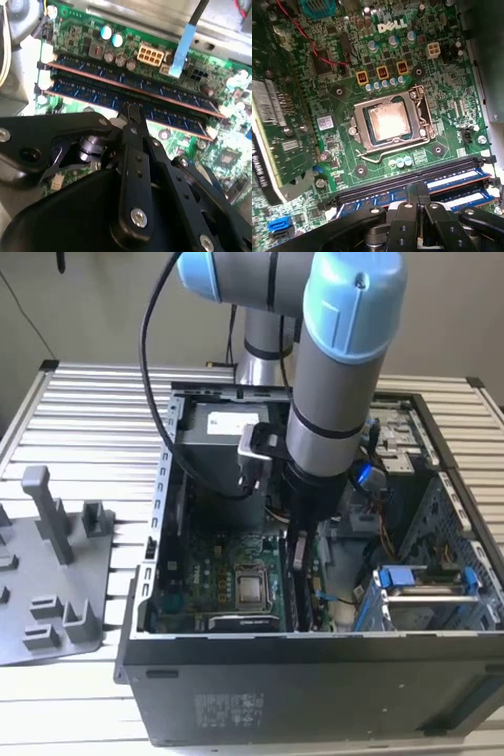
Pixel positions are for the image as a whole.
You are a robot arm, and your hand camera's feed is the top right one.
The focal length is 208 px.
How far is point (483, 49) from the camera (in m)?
0.18
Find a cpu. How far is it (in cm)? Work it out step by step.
Position in the image: (389, 122)
Edges: (371, 125), (406, 115)
Span in the image = sqrt((406 - 371)^2 + (125 - 115)^2) = 36 px
Physical span: about 3.3 cm
Distance = focal length * physical span / span in the image = 208 * 3.3 / 36 = 19.1 cm
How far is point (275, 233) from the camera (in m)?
0.19
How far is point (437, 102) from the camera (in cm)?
19.4
